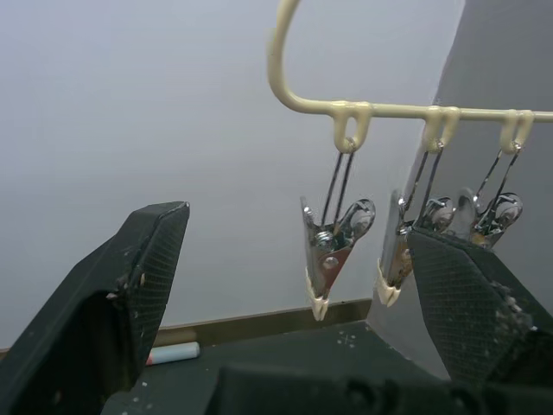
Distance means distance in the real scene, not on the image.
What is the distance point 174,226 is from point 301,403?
0.185ft

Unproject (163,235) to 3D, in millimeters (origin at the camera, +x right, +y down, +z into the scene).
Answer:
(-27, 7, 80)

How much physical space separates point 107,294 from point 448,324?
0.075 m

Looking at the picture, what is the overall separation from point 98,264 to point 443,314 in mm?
79

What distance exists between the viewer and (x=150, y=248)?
7.2cm

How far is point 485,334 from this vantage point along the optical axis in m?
0.069

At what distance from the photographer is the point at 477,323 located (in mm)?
71

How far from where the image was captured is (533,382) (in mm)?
64

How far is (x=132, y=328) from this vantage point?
0.219 feet

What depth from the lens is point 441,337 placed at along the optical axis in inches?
3.31

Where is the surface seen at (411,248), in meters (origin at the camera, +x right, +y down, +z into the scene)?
(0.043, 0.013, 0.108)

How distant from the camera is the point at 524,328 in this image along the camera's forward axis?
0.061m

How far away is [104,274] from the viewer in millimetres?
63

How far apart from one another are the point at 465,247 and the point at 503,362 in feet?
0.086

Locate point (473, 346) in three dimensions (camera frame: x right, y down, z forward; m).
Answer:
(0.042, 0.030, 0.072)

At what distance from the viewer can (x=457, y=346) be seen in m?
0.077

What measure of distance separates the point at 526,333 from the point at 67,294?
0.273ft
